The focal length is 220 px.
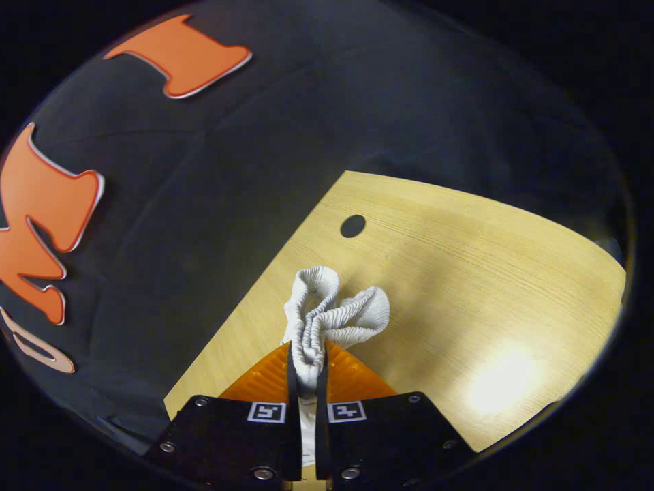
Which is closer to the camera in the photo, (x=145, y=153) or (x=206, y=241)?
(x=145, y=153)

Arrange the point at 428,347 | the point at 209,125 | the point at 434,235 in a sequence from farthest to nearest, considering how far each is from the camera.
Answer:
the point at 209,125 → the point at 434,235 → the point at 428,347

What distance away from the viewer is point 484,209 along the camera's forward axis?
6.89 inches

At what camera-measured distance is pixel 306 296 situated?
158 millimetres

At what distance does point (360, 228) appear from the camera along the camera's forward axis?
0.852 feet

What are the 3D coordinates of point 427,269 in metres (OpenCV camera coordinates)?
(0.092, 0.024, 0.183)

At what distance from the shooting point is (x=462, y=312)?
0.474 feet

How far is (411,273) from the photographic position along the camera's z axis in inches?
7.53

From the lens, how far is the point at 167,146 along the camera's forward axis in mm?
268

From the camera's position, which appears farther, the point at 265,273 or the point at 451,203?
the point at 265,273

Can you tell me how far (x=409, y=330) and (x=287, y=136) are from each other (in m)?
0.417

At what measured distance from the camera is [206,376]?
262mm

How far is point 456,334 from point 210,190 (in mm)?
429

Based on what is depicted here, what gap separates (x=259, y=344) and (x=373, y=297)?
18.0 centimetres

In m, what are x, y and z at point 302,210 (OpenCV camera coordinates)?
(-0.043, -0.072, 0.385)

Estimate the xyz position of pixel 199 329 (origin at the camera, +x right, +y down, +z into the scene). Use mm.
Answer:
(-264, 202, 370)

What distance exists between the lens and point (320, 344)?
0.113 metres

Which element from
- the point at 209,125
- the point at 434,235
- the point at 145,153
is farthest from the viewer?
the point at 209,125

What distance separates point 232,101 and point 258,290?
0.393 meters

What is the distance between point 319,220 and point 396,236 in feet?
0.433

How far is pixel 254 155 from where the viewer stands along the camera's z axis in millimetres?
366

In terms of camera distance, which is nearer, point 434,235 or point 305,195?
point 434,235

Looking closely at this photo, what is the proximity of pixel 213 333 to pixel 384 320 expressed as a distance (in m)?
0.352
